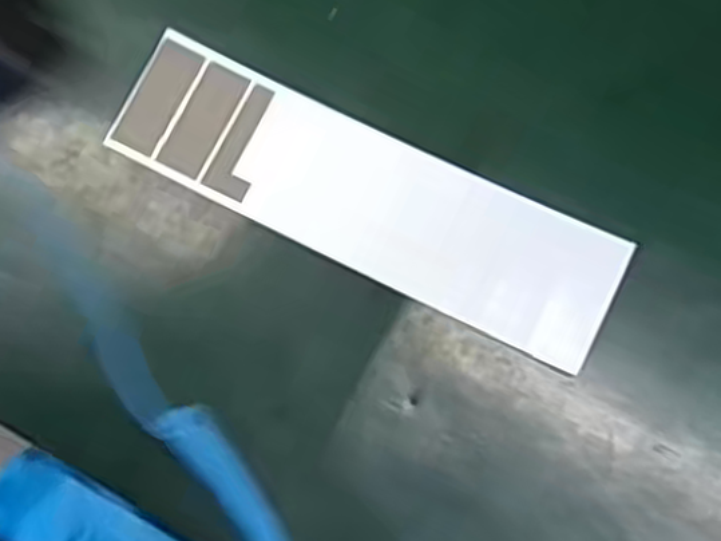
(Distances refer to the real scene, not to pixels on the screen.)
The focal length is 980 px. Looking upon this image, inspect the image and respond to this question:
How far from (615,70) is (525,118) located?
43mm

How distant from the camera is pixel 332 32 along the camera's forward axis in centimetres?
42.3

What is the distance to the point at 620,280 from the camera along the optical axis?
1.261 feet

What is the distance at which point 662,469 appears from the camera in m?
0.38

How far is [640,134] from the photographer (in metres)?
0.40

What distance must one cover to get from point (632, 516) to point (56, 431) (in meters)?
0.23

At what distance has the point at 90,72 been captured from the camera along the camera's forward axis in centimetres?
41.6

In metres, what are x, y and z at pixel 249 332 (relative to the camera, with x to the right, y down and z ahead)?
(-0.045, 0.025, 0.401)

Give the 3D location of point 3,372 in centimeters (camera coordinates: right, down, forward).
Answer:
(-14.4, 4.1, 40.2)

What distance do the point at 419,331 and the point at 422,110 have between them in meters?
0.10

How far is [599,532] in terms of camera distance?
0.38m

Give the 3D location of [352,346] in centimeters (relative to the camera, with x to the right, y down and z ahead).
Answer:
(-0.3, 3.0, 39.9)

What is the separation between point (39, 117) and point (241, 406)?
0.15 meters

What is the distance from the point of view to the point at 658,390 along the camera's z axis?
15.37 inches

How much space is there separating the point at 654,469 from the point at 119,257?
23.0 cm

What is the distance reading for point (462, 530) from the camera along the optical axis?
15.11 inches

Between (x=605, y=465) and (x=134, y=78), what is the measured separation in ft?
0.82

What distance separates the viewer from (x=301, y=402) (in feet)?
1.30
